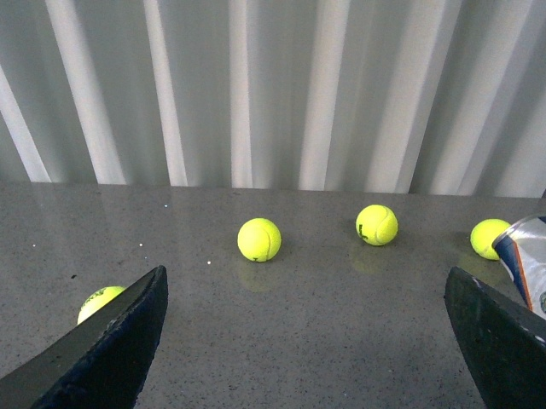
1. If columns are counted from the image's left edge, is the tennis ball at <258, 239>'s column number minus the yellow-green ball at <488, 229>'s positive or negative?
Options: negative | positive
negative
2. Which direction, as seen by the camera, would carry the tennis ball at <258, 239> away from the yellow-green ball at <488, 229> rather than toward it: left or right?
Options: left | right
left
